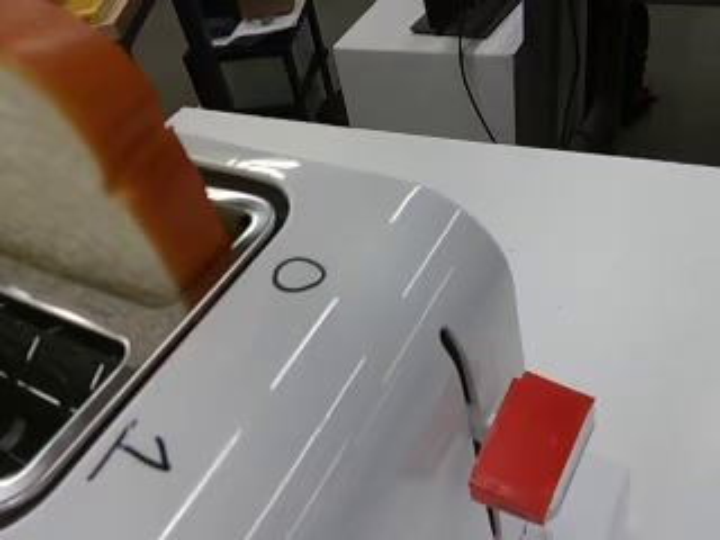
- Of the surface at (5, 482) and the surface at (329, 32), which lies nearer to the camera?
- The surface at (5, 482).
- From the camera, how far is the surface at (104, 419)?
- 0.140m.
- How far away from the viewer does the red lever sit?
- 0.161m.
